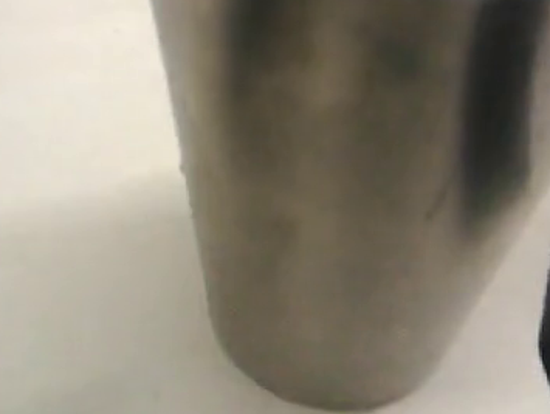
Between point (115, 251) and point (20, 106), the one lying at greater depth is point (20, 106).
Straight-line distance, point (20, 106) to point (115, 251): 6.8 centimetres.
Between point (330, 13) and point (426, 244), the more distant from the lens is point (426, 244).
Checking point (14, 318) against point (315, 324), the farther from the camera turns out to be point (14, 318).
